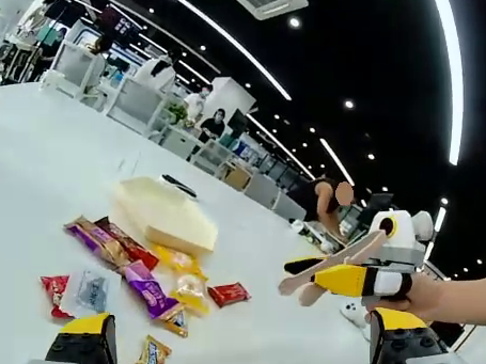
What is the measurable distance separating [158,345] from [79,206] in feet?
0.725

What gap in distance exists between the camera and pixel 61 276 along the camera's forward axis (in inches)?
5.51

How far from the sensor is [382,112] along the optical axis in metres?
2.964

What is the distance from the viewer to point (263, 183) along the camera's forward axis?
13.635 ft

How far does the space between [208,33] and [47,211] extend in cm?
515.8

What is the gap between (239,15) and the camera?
112.04 inches

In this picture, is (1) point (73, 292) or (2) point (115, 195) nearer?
(1) point (73, 292)

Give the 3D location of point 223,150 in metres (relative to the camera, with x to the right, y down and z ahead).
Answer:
(-0.279, -0.455, 3.284)

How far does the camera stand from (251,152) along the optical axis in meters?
5.234

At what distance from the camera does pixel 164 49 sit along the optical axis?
196.93 inches

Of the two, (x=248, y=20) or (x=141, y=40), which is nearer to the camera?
(x=248, y=20)

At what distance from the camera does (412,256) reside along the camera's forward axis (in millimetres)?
190

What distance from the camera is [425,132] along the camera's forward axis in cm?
248.9

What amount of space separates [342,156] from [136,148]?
5050 mm

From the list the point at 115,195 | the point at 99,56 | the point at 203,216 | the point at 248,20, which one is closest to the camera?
the point at 115,195

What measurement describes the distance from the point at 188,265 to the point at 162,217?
13.8 cm

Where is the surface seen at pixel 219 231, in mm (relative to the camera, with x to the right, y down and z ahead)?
(-60, 124, 560)

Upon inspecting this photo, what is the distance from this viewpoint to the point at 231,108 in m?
4.877

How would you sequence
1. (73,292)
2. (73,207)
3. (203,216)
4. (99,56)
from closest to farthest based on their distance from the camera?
(73,292)
(73,207)
(203,216)
(99,56)

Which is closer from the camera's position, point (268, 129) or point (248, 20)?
point (248, 20)

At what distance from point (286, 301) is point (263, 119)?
523.5cm

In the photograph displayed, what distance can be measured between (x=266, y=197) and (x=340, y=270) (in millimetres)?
3976

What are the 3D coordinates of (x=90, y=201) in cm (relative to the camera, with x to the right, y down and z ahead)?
(-23.5, 2.3, 29.0)
